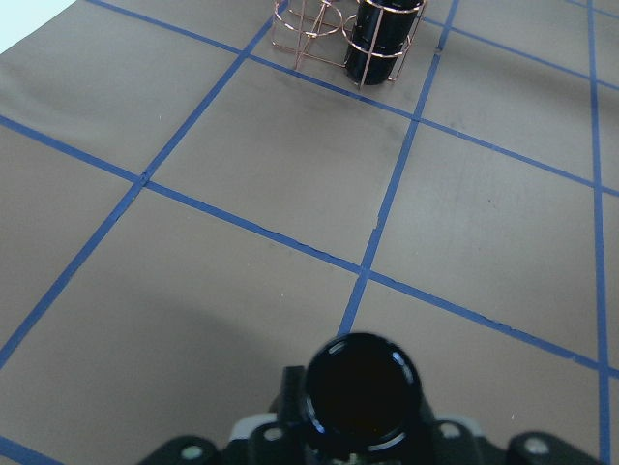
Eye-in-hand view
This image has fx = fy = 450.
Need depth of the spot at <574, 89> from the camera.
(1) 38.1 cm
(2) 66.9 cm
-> 2
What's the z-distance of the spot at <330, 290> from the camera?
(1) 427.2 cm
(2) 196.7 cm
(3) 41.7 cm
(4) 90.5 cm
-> 3
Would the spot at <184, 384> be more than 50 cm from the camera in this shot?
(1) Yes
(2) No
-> 2
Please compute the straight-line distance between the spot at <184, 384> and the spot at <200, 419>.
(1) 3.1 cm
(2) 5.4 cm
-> 1
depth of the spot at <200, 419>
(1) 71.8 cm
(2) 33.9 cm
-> 2
